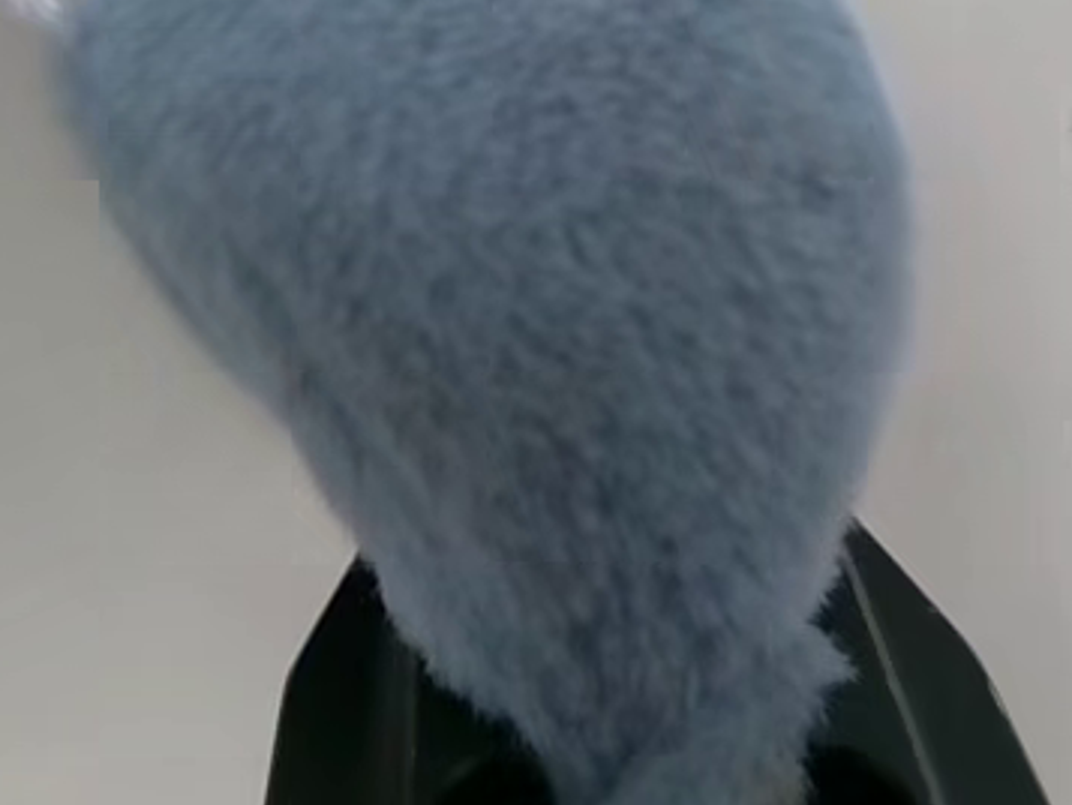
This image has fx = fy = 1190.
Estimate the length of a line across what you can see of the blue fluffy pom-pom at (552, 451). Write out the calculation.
True span ≈ 3.7 cm
Opposite edges: (355, 545), (912, 283)
Span in the image = sqrt((912 - 355)^2 + (545 - 283)^2) = 616 px
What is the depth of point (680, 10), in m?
0.067
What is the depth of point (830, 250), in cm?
6.6
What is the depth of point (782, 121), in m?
0.066
